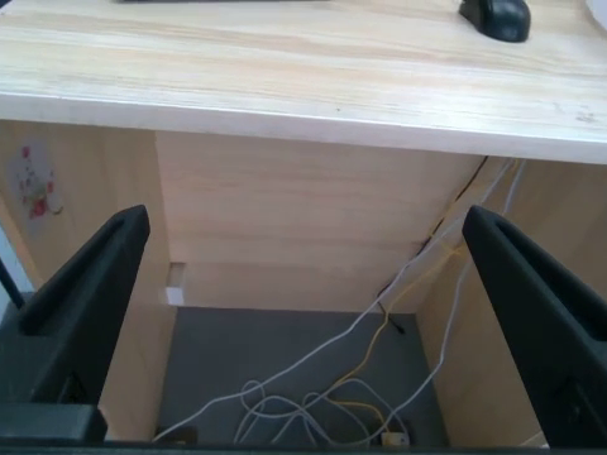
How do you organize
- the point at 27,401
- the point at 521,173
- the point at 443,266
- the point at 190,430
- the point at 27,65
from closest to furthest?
the point at 27,401, the point at 27,65, the point at 521,173, the point at 190,430, the point at 443,266

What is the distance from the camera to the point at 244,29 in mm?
376

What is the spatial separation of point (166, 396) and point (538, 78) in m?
0.99

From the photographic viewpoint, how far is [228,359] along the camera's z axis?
1.08 meters

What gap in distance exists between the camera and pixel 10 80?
27.8cm

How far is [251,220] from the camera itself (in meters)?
0.95

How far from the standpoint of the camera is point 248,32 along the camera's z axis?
0.37 metres

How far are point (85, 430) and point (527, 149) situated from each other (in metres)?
0.35

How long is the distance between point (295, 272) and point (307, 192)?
27.4 cm

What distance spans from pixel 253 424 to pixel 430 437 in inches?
17.46

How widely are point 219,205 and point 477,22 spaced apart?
61.5 centimetres

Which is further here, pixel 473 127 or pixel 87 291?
pixel 473 127

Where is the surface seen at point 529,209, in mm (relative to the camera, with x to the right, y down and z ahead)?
(427, -34, 832)

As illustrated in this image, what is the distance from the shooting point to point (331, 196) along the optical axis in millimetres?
921

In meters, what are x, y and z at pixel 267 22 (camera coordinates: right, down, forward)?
(-0.035, -0.190, 0.391)

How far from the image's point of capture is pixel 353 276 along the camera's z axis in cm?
113.2

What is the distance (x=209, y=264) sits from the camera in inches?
41.50

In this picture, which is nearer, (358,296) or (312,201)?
(312,201)

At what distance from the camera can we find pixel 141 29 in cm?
35.9

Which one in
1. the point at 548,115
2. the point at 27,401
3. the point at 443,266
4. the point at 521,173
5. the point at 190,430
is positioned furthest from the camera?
the point at 443,266

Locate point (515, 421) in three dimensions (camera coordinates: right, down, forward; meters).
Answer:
(0.412, 0.381, 0.844)

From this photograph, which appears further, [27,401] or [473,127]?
[473,127]

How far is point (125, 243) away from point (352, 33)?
13.67 inches
